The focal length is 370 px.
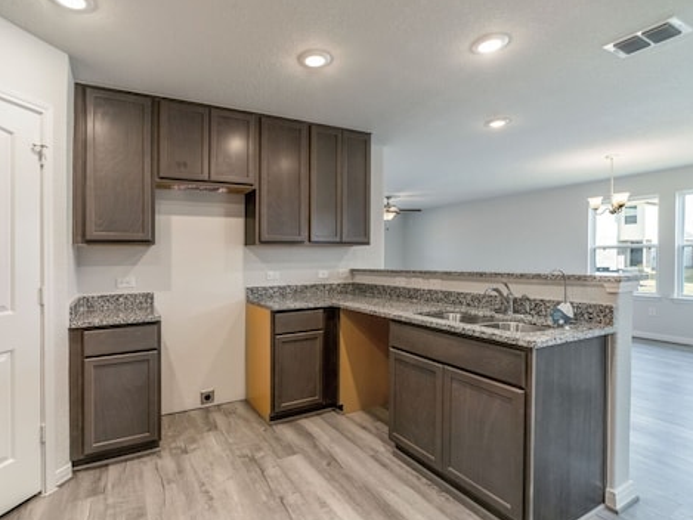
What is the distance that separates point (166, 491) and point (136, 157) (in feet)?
7.18

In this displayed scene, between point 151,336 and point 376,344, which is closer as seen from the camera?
point 151,336

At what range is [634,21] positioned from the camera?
2099mm

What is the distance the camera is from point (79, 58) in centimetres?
209

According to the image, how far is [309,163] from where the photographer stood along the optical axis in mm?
3405

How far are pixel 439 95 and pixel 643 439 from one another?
2.94 meters

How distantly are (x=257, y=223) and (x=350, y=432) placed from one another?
183cm

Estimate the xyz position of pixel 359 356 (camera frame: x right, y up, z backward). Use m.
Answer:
(0.09, -0.84, -3.32)

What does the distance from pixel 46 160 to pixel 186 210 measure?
122 cm

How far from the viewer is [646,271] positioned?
6.55 metres

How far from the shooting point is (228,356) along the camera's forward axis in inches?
131

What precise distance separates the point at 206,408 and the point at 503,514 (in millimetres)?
2351

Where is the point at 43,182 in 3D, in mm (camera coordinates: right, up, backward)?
(-1714, 438, -1914)

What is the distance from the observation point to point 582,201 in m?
7.11

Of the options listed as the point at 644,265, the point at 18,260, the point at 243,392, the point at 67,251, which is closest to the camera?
the point at 18,260

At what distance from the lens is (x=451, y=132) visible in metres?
3.88

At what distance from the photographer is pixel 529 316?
245cm

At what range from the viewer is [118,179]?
2.48m

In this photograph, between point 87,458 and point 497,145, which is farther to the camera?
point 497,145

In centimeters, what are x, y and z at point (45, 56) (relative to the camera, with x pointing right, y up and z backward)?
(-173, 117, -193)

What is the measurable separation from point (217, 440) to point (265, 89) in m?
2.60

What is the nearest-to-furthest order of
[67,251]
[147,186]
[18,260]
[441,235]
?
[18,260]
[67,251]
[147,186]
[441,235]

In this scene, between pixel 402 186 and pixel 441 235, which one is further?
pixel 441 235
